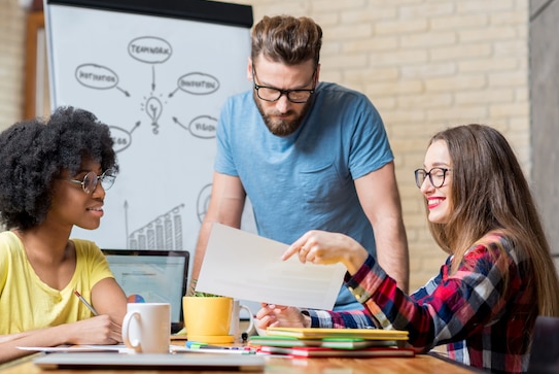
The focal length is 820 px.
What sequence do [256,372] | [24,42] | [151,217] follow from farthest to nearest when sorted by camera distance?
1. [24,42]
2. [151,217]
3. [256,372]

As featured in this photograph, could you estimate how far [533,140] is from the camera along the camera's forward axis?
4.23m

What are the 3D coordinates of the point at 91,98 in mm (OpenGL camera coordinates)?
(-698, 328, -3019)

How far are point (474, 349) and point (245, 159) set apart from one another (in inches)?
42.8

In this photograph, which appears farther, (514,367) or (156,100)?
(156,100)

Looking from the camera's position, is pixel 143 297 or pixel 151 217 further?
pixel 151 217

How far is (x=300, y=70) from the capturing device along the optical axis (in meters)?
2.14

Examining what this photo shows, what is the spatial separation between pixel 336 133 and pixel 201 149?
36.5 inches

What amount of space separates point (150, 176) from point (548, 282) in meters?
1.84

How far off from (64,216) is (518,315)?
976 millimetres

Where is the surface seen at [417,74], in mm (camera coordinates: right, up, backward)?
(742, 604, -4415)

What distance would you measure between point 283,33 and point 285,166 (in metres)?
0.40

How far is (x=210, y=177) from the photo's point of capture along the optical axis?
10.3 ft

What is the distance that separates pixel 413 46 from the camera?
4.43 meters

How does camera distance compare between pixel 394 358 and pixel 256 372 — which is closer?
pixel 256 372

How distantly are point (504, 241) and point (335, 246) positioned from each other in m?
0.37

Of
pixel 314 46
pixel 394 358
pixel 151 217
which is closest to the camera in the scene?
pixel 394 358

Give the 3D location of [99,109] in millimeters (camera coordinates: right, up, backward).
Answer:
(-670, 287, -3029)

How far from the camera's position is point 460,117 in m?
4.30

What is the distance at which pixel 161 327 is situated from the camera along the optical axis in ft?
4.32

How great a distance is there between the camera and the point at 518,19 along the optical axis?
428cm

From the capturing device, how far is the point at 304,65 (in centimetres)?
215

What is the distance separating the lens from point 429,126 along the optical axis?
4397 mm
